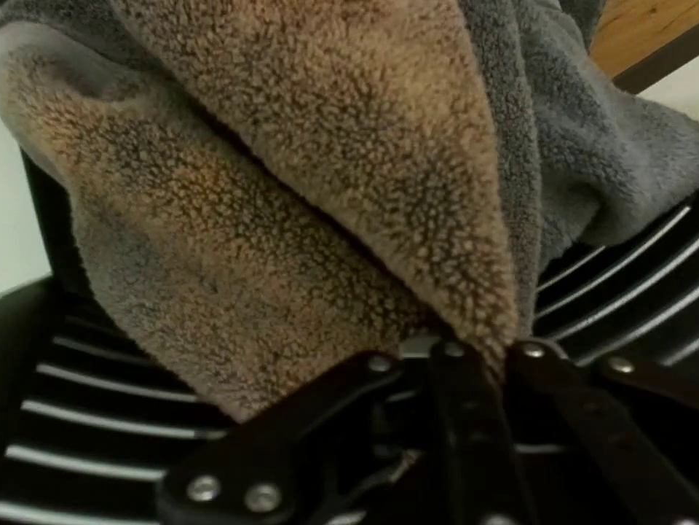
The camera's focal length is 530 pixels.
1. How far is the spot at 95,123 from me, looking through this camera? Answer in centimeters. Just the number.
19.1
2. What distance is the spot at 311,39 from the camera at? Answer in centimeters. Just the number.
17.2
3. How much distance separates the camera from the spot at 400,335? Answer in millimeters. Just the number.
171
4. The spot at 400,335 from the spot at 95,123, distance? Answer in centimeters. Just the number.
12.9
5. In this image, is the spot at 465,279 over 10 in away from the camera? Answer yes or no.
No
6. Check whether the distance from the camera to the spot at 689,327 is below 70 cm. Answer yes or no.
Yes
